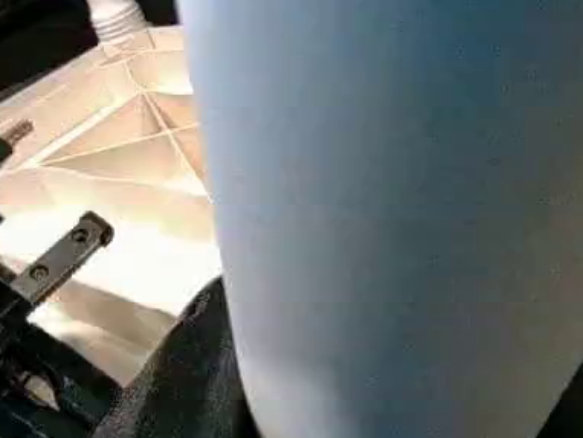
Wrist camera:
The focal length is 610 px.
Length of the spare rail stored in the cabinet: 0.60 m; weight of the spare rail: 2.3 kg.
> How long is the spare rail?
The spare rail is 0.60 m long.
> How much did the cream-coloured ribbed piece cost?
I can't tell its price from the photo.
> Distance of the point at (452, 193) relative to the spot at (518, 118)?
Roughly 7 mm in a straight line.
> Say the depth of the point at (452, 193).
Its depth is about 45 mm.
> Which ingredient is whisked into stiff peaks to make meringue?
Egg whites
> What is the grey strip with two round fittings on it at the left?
It looks like a metal bracket with two screws, attached to a dark mechanism.
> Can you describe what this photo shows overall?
A smooth, pale blue-grey object is very close to the camera and fills much of the view. Behind it on the left is a cream-coloured piece with raised ribs, brightly lit in places. Dark mechanical parts and a metal piece with screws are at the left edge.
